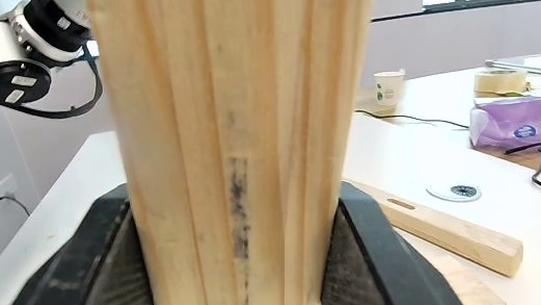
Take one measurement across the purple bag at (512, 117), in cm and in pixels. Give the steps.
Actual size ≈ 8.0 cm
Opposite edges: (512, 98), (512, 147)
Size in the image = 147 - 98 = 49 px
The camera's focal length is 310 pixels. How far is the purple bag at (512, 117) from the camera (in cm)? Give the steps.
Distance = focal length × actual size / size in the image = 310 × 8.0 / 49 = 50.6 cm
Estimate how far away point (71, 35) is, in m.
0.35
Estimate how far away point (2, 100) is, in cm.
39.2
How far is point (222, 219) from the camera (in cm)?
6.3
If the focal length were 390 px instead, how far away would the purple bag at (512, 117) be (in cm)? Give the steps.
Distance = focal length × actual size / size in the image = 390 × 8.0 / 49 = 63.7 cm
